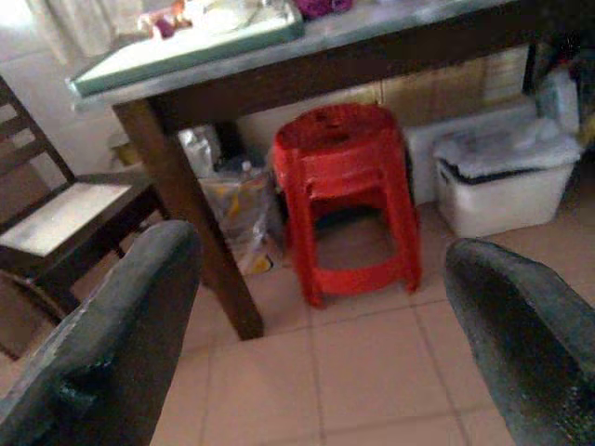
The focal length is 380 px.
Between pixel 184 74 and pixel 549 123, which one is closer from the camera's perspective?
pixel 184 74

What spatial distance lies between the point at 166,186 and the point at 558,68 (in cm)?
112.6

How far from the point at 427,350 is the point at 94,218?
0.844 m

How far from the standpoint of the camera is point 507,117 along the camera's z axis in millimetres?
1083

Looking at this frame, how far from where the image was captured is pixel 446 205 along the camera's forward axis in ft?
3.745

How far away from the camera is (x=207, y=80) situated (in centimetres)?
54.5

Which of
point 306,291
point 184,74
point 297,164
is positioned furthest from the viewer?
point 306,291

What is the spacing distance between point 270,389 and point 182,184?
0.533 m

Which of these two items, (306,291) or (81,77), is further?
(306,291)

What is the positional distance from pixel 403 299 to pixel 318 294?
0.226 meters

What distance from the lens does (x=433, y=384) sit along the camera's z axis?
2.707 feet

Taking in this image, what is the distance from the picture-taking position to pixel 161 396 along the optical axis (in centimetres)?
7.5

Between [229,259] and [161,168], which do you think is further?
[229,259]

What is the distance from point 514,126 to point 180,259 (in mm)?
1180

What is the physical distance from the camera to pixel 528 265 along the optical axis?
0.260 feet

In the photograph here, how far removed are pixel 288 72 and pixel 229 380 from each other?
2.446 ft

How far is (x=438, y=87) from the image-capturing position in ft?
3.533

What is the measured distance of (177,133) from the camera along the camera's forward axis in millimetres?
632

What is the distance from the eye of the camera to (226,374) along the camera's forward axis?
37.45 inches

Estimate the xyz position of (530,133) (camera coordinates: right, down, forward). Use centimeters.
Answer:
(60.6, -23.9, 99.4)

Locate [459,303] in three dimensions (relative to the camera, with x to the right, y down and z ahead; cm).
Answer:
(4.1, 2.1, 9.7)

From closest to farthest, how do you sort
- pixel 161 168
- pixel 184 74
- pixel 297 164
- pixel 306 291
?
pixel 184 74 < pixel 161 168 < pixel 297 164 < pixel 306 291

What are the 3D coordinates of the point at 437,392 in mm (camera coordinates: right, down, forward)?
(293, 368, 811)
